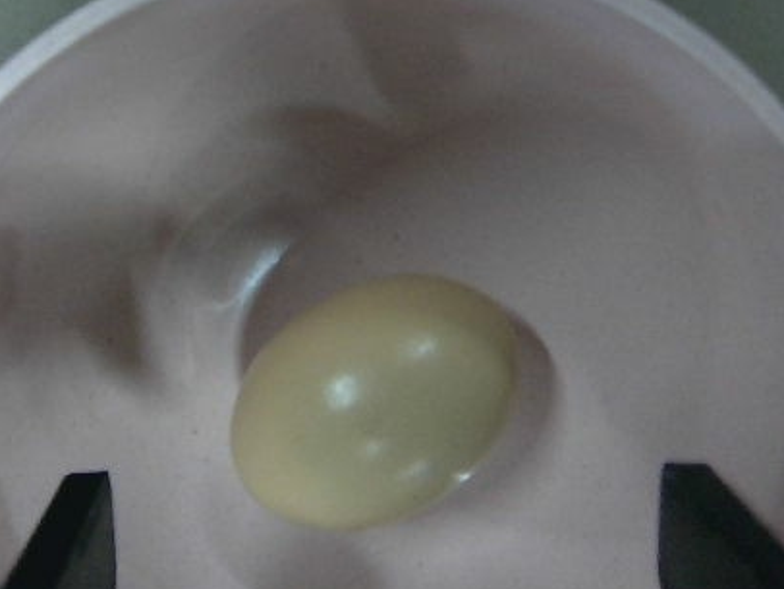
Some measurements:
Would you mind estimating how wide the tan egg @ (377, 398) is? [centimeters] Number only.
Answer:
4.1
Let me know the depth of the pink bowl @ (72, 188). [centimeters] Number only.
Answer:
15.0
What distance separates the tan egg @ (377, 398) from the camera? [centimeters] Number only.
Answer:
16.1
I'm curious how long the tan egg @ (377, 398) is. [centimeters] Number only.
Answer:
5.8
